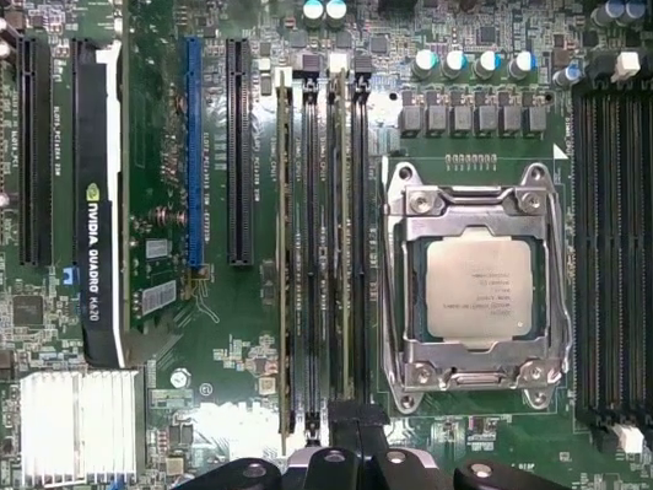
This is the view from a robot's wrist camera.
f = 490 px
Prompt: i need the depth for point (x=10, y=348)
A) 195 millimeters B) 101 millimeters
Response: A)

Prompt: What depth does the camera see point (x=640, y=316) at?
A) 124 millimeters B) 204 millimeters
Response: B)

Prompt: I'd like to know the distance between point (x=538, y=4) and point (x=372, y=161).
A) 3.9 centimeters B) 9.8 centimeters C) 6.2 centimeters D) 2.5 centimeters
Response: B)

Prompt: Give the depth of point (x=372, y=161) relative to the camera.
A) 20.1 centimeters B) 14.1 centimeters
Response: A)

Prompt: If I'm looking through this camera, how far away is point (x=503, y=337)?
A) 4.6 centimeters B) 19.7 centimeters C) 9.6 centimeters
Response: B)

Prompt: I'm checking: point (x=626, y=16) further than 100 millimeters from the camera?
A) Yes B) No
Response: A)

